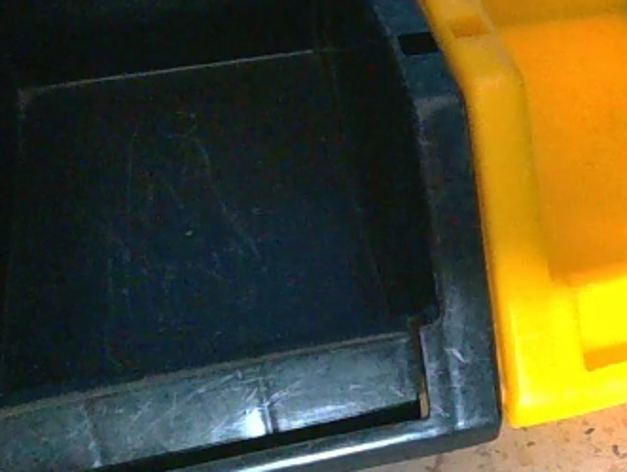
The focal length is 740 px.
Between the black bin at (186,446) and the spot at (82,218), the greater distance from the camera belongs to the spot at (82,218).
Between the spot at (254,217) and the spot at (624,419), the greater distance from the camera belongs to the spot at (254,217).
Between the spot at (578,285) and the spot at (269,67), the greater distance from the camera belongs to the spot at (269,67).
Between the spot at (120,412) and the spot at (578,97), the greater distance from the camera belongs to the spot at (578,97).
